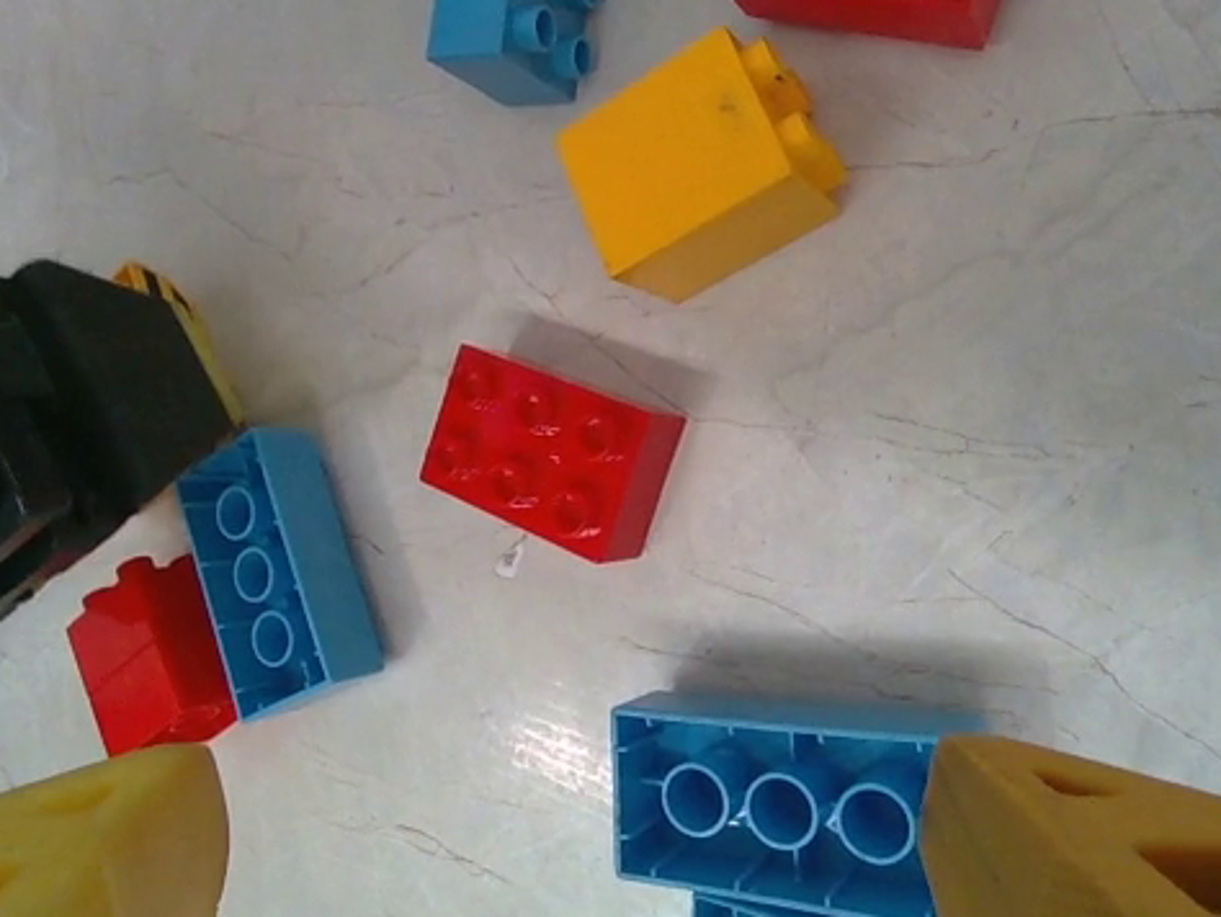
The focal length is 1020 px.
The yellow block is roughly 44 mm across.
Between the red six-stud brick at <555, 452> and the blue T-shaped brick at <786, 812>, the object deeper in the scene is the red six-stud brick.
